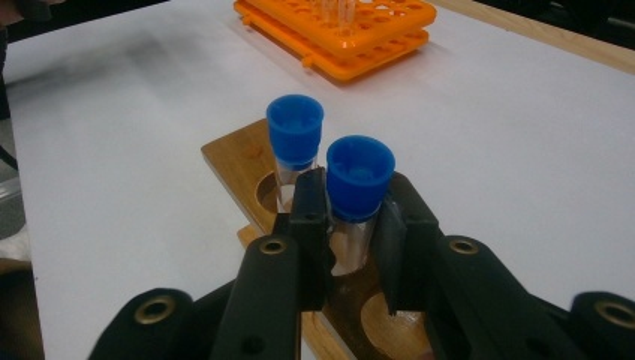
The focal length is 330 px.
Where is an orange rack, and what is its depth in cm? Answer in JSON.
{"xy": [387, 33], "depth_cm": 29.5}
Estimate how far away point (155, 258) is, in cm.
20.6
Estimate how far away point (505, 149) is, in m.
0.25
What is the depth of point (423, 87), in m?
0.31
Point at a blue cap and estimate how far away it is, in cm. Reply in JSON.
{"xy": [294, 111], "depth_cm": 7.6}
